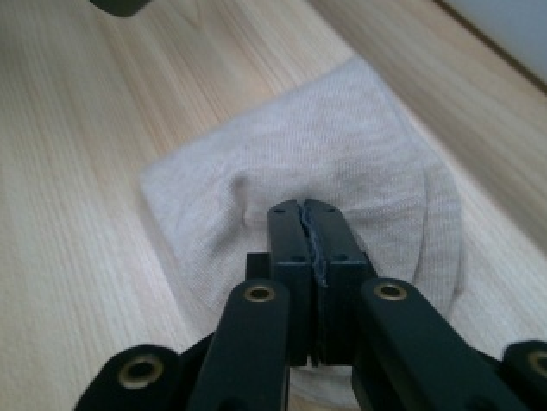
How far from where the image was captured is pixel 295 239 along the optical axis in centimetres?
7.4

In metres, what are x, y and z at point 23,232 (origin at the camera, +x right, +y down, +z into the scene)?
(-0.094, 0.010, 0.139)

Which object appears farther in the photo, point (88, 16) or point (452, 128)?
point (88, 16)

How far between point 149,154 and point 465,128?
0.120 metres

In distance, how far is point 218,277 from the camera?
0.316 ft

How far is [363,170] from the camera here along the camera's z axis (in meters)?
0.092

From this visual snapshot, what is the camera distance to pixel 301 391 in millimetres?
94

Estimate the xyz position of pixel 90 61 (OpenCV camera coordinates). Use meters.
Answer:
(-0.086, -0.068, 0.175)

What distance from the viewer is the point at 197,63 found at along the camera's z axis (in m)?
0.167

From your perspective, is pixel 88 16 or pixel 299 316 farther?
pixel 88 16

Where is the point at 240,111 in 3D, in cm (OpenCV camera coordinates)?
(-1.3, -3.8, 15.3)

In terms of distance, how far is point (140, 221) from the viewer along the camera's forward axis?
0.446ft

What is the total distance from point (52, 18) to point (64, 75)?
0.146 feet

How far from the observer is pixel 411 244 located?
93 mm

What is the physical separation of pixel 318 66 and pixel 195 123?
0.186ft

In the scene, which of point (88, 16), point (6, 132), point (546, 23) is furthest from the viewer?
point (88, 16)

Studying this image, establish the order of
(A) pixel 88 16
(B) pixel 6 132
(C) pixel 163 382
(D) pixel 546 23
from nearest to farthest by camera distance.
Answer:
(C) pixel 163 382, (D) pixel 546 23, (B) pixel 6 132, (A) pixel 88 16

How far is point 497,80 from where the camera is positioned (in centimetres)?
14.6

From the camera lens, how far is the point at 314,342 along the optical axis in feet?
0.238

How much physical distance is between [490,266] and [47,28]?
0.225 m

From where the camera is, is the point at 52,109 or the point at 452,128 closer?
the point at 452,128

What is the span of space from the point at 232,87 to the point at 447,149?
89mm

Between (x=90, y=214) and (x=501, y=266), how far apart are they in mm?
142
